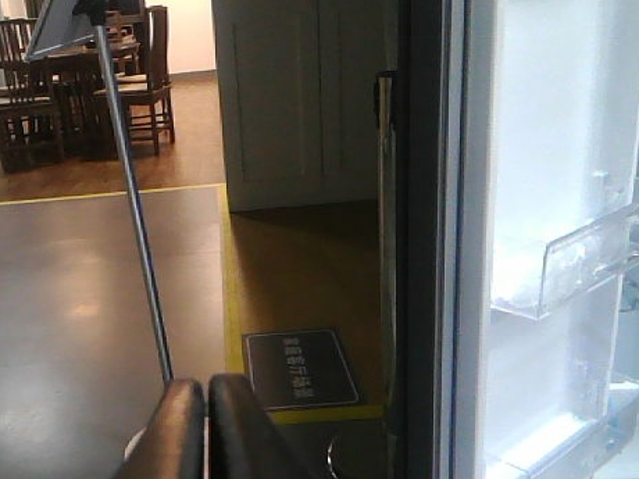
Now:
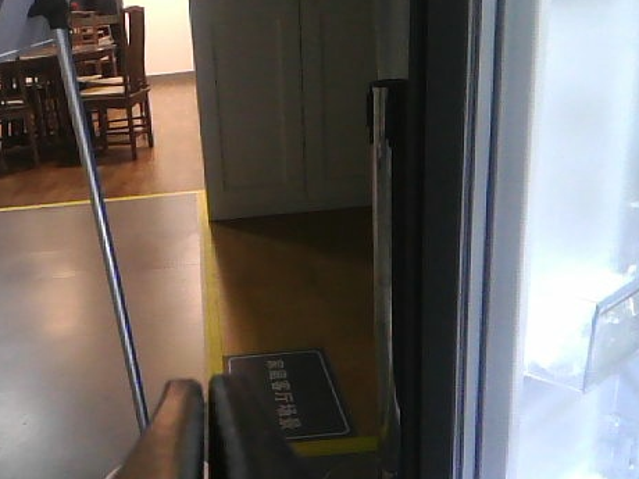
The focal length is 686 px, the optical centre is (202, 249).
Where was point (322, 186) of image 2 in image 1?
[339, 179]
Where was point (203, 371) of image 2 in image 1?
[223, 348]
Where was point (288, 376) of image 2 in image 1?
[302, 352]
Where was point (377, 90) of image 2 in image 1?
[382, 80]
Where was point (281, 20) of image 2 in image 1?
[299, 18]
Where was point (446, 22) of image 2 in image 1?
[425, 17]
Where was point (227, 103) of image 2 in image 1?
[246, 98]
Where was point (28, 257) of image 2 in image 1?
[56, 245]
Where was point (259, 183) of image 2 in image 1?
[277, 176]
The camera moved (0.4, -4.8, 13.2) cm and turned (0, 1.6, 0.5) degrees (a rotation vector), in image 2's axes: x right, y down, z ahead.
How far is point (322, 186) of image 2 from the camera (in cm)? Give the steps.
In image 1: (339, 179)
Lens distortion: small
Corrected for the turn = (339, 179) rotated by (0, -1.6, -0.5) degrees = (319, 178)
Parallax in y = 178 - 186 = -8 px, too small to triangulate
Depth ≈ 333.1 cm
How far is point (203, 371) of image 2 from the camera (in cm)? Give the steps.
In image 1: (223, 348)
Lens distortion: small
Corrected for the turn = (223, 348) rotated by (0, -1.6, -0.5) degrees = (205, 348)
Parallax in y = 348 - 371 = -23 px
Pixels from centre = 348 - 249 = 99 px
Depth = (focal length · move down - pixels from centre · move ahead) / parallax = (686 · (-4.8) - 99 · 13.2) / (-23) = (-3292.8 - 1306.8) / (-23) = -4599.6 / (-23) = 200.0 cm
